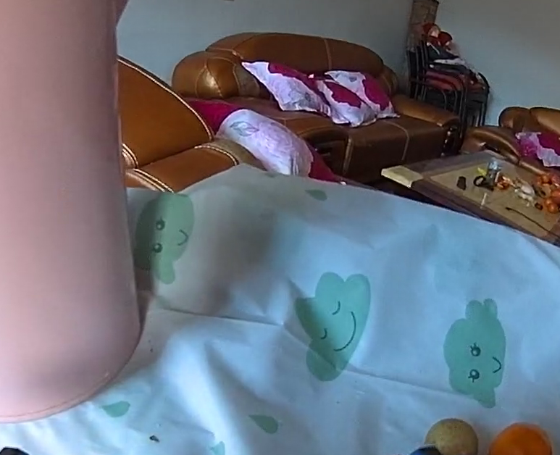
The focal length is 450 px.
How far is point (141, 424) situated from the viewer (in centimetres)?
17.4

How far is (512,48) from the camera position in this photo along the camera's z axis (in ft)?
12.060

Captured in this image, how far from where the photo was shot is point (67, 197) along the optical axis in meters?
0.165

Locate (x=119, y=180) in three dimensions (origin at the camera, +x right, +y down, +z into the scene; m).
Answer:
(-0.075, -0.024, 0.202)

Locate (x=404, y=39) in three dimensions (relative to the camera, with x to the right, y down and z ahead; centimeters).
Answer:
(130.5, -197.6, 417.2)

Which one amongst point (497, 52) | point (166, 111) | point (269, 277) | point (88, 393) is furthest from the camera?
point (497, 52)

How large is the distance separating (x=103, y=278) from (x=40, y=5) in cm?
12.6

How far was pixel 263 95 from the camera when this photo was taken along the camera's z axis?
236.3 centimetres

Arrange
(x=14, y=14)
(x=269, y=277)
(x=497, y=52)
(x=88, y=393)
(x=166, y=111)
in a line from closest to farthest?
(x=14, y=14) < (x=88, y=393) < (x=269, y=277) < (x=166, y=111) < (x=497, y=52)

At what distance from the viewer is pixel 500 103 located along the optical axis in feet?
12.835

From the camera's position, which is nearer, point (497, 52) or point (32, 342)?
point (32, 342)

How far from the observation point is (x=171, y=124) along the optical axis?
1042 mm

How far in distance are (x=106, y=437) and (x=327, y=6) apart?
3613 mm

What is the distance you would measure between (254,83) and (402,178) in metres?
1.090

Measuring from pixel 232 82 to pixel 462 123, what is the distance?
90.82 inches

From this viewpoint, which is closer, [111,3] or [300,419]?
[111,3]

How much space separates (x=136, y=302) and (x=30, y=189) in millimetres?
111

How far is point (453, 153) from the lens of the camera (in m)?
3.485

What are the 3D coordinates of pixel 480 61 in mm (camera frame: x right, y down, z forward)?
(2021, -1749, 3928)

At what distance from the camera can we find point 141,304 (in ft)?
0.840

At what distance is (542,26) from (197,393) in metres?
4.649

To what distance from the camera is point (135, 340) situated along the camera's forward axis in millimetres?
226

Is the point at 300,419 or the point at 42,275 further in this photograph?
the point at 300,419
